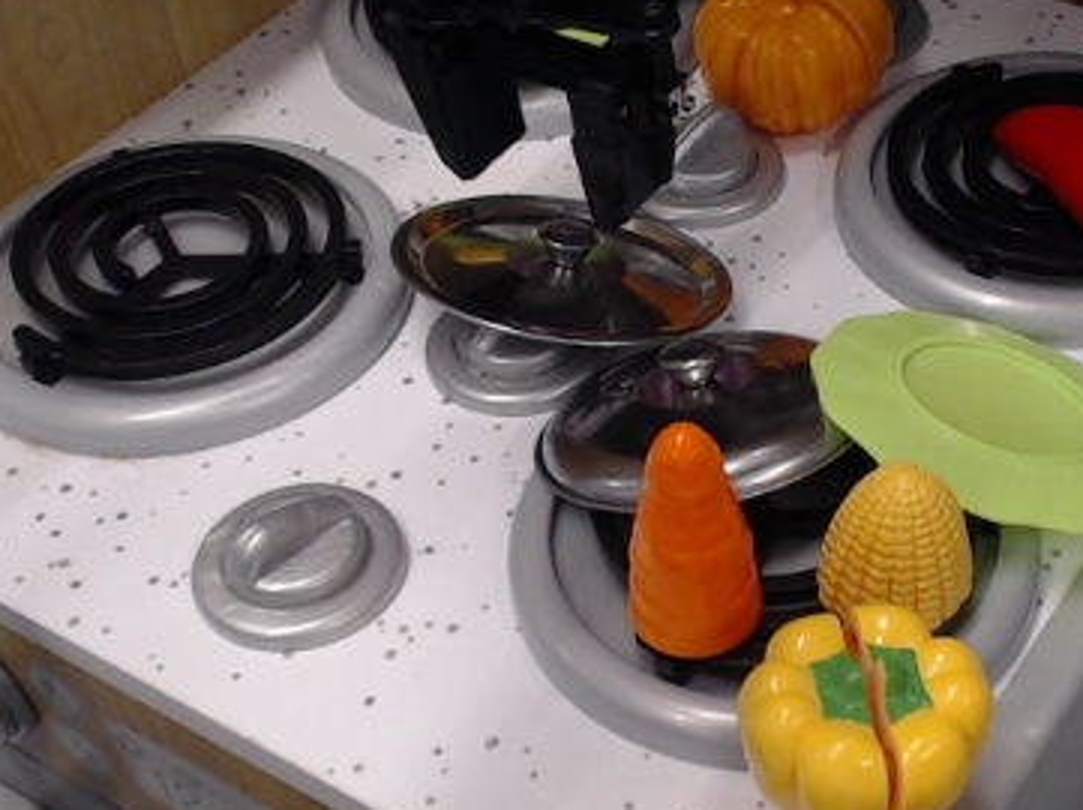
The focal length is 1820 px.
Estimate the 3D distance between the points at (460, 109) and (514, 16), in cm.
5.5
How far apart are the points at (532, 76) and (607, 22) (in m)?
0.042
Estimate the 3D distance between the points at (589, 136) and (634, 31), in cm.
3.5
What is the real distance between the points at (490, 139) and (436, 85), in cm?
3.1
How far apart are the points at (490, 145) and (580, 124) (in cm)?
6.5
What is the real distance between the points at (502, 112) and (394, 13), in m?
0.047
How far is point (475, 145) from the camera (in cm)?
51.9
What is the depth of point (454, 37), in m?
0.491
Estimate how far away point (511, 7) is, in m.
0.458
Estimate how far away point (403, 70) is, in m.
0.499
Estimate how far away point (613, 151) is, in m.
0.468
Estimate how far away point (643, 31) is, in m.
0.444
